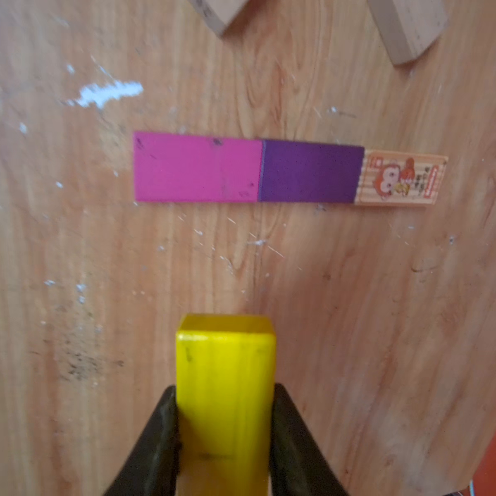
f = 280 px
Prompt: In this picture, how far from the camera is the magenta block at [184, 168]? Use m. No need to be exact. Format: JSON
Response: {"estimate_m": 0.13}

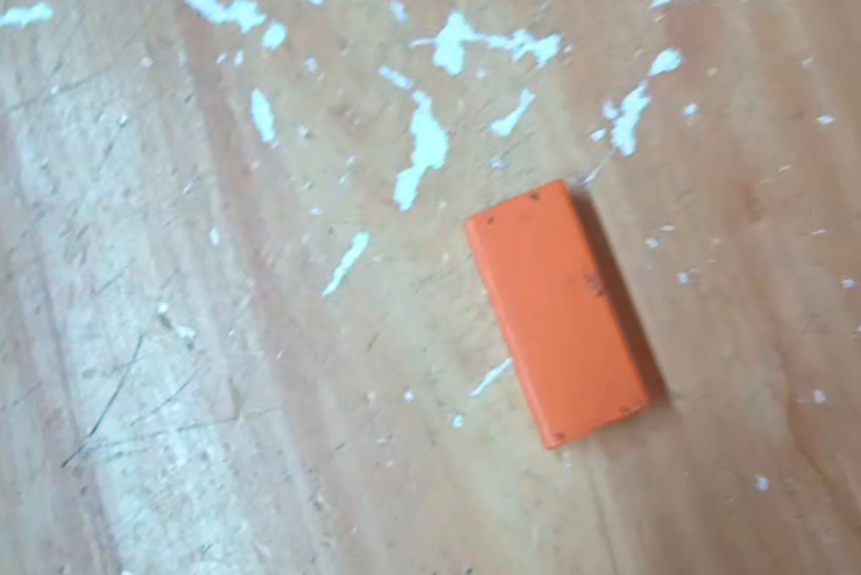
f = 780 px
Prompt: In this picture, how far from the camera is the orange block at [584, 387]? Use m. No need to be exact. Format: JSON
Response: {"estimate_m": 0.20}

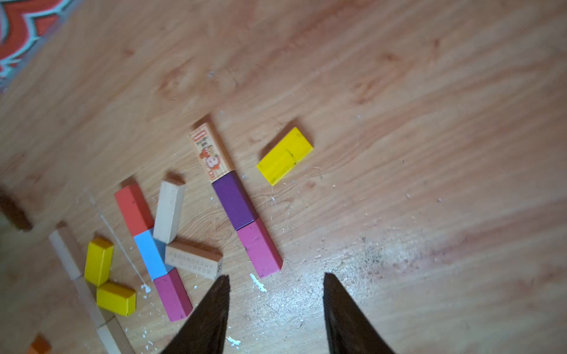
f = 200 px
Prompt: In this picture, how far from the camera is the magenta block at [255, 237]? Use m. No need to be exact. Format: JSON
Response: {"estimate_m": 0.23}

